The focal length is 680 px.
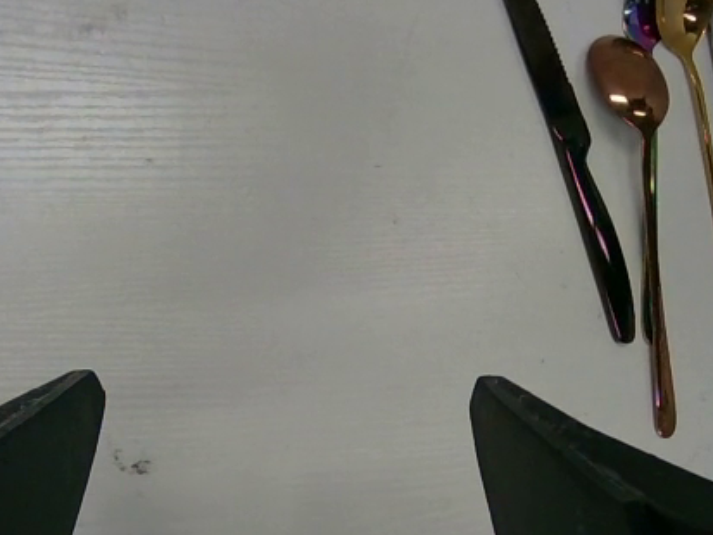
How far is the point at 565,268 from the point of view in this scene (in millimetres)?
341

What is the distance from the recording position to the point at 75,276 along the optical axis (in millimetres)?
271

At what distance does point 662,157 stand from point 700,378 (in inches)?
4.62

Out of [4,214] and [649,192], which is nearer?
[4,214]

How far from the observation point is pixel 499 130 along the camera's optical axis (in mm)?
334

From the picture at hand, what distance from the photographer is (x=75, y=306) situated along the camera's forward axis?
0.27 meters

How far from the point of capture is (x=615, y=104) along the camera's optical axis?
341mm

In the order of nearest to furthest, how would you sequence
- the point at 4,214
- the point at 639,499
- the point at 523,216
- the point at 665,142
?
the point at 639,499 → the point at 4,214 → the point at 523,216 → the point at 665,142

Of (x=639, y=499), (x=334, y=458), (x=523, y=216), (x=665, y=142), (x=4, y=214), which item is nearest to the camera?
(x=639, y=499)

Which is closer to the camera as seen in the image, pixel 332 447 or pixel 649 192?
pixel 332 447

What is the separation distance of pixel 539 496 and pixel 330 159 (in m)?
0.22

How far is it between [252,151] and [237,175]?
13mm

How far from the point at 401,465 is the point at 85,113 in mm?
207

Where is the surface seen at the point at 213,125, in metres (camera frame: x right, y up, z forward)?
(-0.062, 0.061, 0.292)

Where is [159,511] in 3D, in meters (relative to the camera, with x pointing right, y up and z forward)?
(-0.083, -0.104, 0.275)

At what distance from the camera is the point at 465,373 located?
32.1 cm

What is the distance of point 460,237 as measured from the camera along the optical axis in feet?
1.06

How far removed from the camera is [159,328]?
280mm

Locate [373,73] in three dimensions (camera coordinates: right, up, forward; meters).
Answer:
(0.007, 0.089, 0.316)

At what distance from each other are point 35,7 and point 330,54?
126mm

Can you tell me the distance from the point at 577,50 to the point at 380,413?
205 millimetres

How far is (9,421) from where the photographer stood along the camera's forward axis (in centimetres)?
10.5
